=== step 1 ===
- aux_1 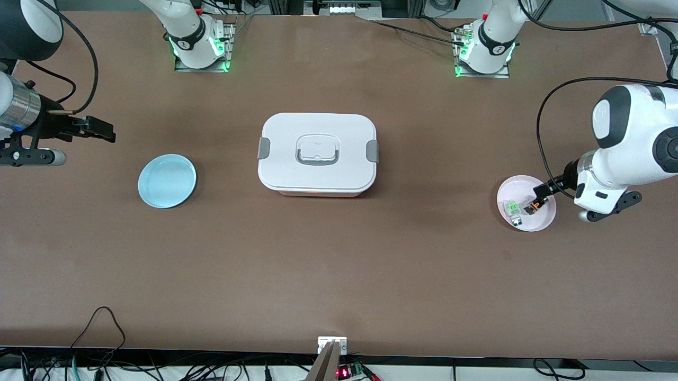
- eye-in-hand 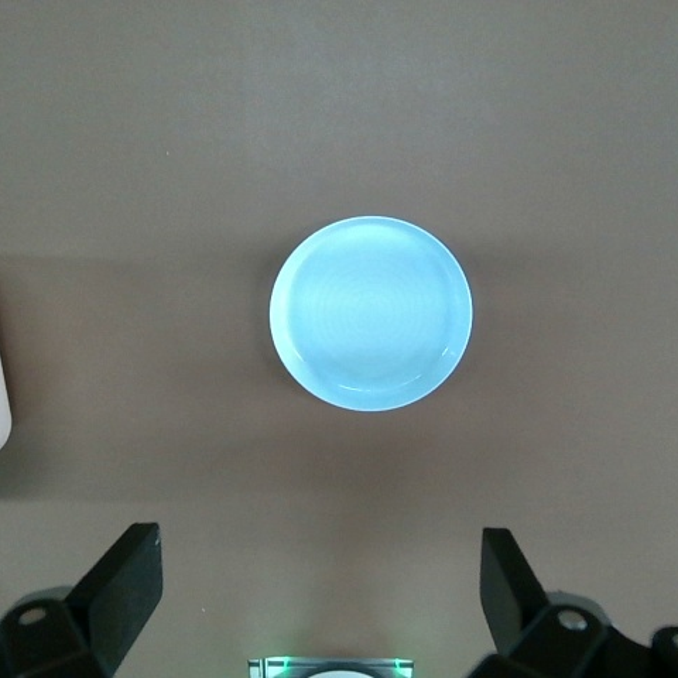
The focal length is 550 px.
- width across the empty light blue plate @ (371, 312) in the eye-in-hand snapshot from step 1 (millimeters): 187
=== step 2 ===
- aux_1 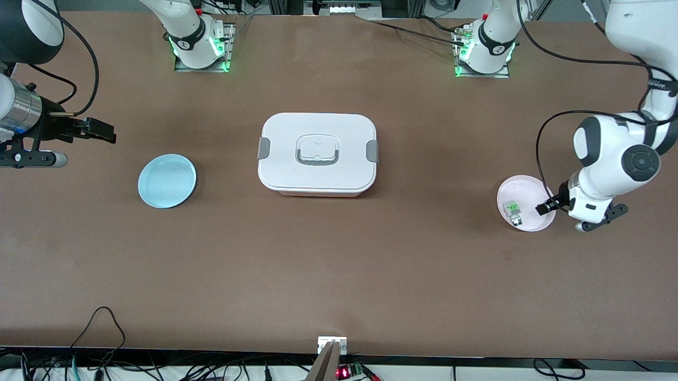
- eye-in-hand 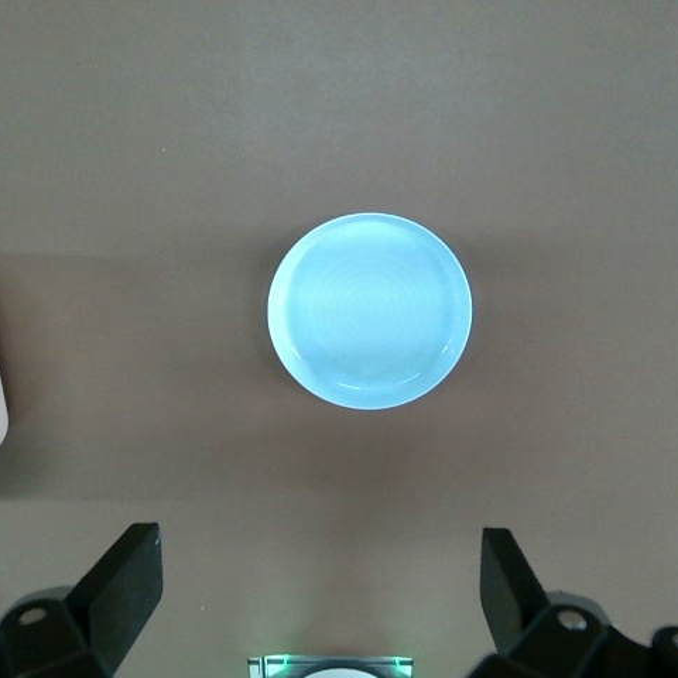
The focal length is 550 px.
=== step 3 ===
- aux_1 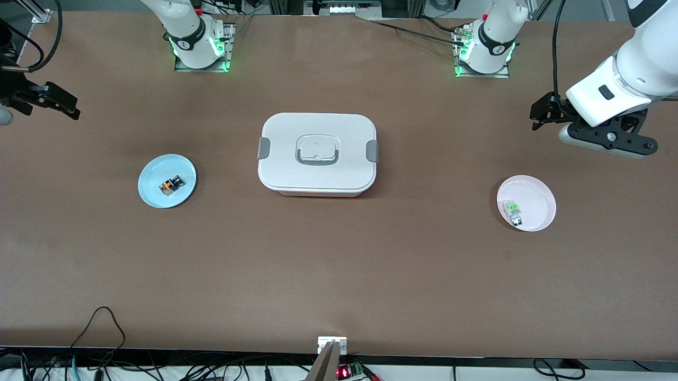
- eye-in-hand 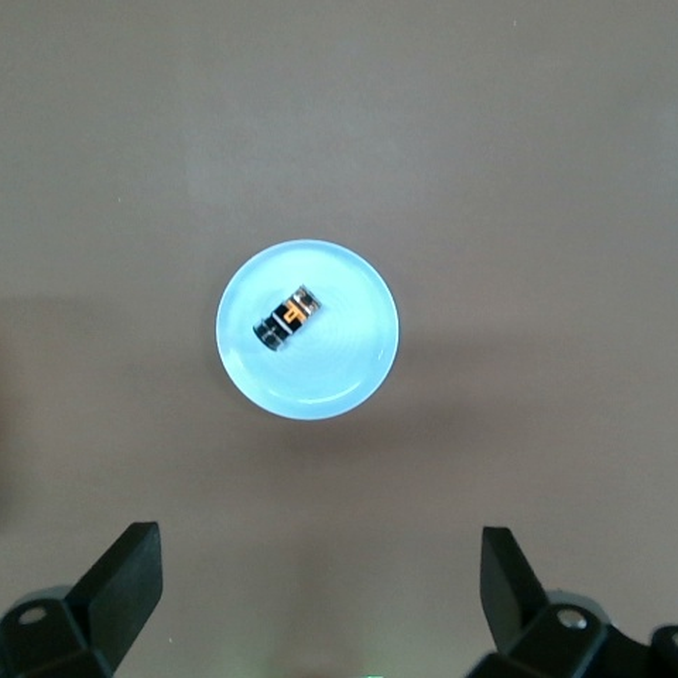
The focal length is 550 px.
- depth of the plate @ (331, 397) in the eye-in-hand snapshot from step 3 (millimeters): 585
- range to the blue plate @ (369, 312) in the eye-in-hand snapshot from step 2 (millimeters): 509
